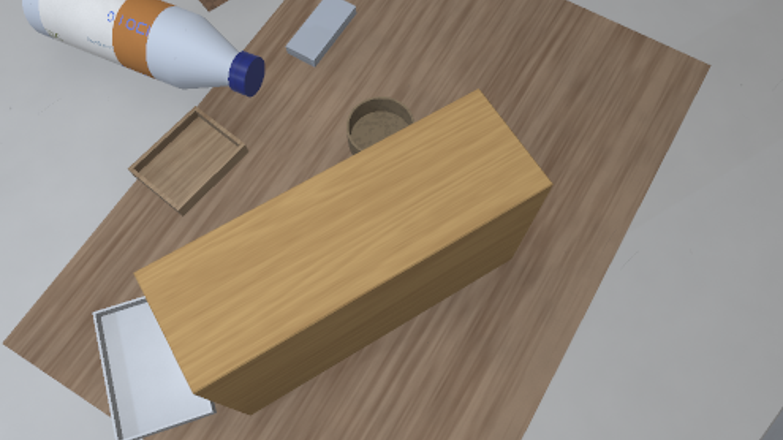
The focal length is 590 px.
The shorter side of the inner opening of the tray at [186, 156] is 0.047 metres.
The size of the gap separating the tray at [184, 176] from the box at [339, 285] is 0.082 metres.
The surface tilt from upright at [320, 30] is 90 degrees.
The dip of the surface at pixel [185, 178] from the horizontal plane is 0 degrees.
